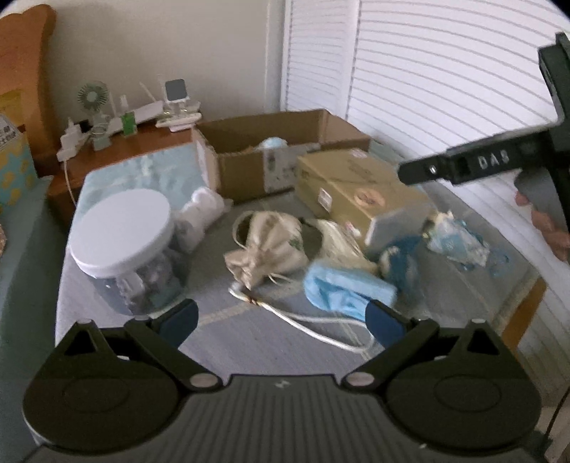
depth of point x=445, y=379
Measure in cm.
The camera is 5.3 centimetres from point x=445, y=379.
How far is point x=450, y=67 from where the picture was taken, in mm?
303 millimetres.
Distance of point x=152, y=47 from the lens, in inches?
Estimated at 25.8 inches.
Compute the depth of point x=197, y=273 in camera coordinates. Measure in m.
About 0.244 metres from the camera.
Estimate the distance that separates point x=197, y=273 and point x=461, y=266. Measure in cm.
~28.9 centimetres
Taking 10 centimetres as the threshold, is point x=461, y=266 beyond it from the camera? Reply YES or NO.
YES
